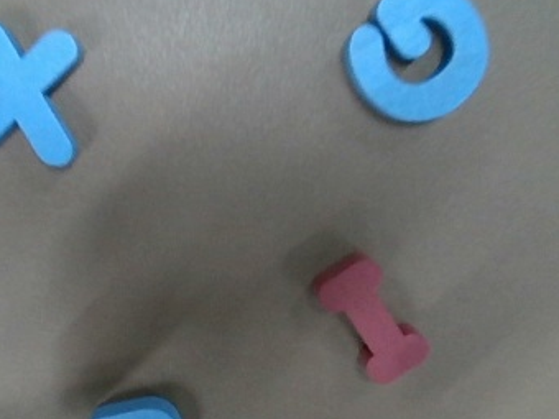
How far is the surface at 152,7 from me, looking through this camera, in cm?
About 15.0 centimetres from the camera.
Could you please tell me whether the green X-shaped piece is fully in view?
The X-shaped piece is actually blue, not green, and it is cut off by the left edge of the photo.
If I'm looking through this camera, how far away is the dark red letter at 370,316, in cm?
The dark red letter at 370,316 sits about 16.3 centimetres away.
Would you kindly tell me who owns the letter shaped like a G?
I'm sorry, but the photo can't show who owns that letter.
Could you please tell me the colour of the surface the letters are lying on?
Greyish brown
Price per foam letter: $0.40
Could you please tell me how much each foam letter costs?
Each foam letter costs $0.40.
How far off is the surface at 303,308 from whoever took this picture, in cm?
It's roughly 16.7 centimetres from the lens.
Length of the straight line joining the dark red letter at 370,316 and the surface at 140,388, in cm?
About 6.3 centimetres, straight-line.
